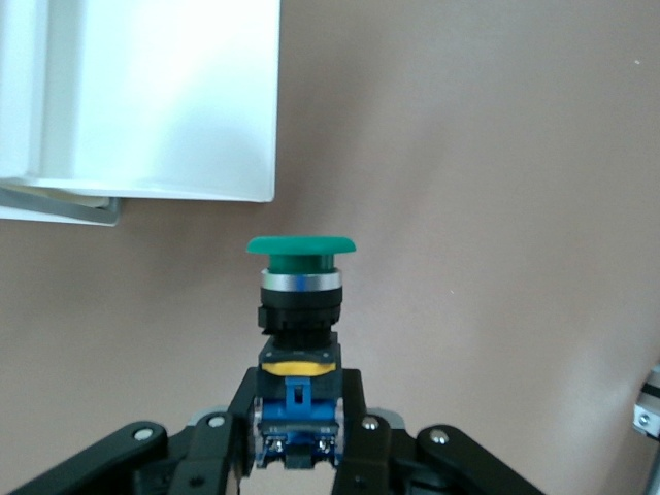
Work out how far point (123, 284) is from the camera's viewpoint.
Its depth is about 37.8 centimeters.
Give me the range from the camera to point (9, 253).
Its depth is about 37.1 centimeters.
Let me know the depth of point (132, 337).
Around 37.8 centimeters.
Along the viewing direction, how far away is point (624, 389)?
Roughly 41.5 centimeters from the viewpoint.
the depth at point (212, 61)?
31.2 centimeters from the camera.
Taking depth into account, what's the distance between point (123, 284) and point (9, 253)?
Around 10.8 centimeters.
